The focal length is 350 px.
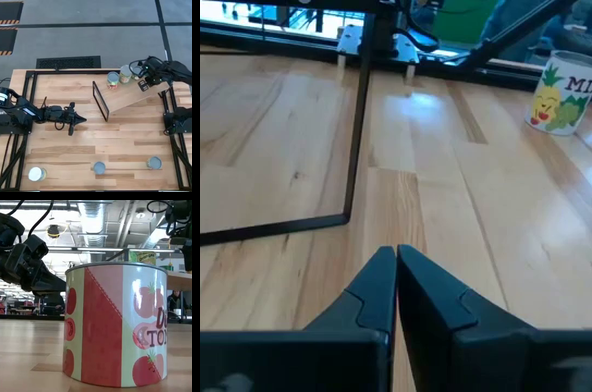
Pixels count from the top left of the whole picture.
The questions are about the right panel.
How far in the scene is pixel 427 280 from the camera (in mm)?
81

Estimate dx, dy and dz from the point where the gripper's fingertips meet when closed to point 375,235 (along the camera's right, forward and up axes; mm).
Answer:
(-15, 132, -7)

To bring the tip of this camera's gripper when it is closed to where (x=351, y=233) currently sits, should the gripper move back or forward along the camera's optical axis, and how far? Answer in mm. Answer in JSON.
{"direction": "forward", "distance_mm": 130}

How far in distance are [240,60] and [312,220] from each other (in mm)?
359

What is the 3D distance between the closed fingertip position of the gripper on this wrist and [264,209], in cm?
16.2

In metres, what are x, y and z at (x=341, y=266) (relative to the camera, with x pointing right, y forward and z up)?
(-0.033, 0.214, -0.043)

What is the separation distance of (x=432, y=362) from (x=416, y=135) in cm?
32.6

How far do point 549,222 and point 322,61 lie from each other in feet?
1.345

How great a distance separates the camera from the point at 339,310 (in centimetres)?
6.5

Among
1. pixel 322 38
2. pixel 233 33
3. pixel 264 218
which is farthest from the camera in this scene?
pixel 322 38

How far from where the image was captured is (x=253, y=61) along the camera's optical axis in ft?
1.601

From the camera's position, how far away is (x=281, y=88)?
42.3 centimetres

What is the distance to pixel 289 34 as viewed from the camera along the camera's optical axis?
566 mm

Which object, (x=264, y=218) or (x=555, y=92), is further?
(x=555, y=92)

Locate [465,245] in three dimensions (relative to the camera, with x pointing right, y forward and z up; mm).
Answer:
(48, 252, -35)

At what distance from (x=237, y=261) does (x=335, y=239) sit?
0.207 feet

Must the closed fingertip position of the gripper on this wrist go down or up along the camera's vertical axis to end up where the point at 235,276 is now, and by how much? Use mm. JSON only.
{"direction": "down", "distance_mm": 26}

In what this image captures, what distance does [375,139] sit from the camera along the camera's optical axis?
0.358m

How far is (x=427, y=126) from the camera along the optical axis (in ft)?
1.332

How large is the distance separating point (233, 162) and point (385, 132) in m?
0.161

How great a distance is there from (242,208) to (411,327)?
0.190 m

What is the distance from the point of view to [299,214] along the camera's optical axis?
0.804ft

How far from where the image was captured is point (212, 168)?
0.884 feet

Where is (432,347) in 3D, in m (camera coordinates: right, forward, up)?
(0.007, 0.071, -0.031)

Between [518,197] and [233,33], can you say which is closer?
[518,197]

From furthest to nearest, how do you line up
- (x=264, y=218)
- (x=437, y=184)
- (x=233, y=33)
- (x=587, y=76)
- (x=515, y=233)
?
(x=233, y=33)
(x=587, y=76)
(x=437, y=184)
(x=515, y=233)
(x=264, y=218)
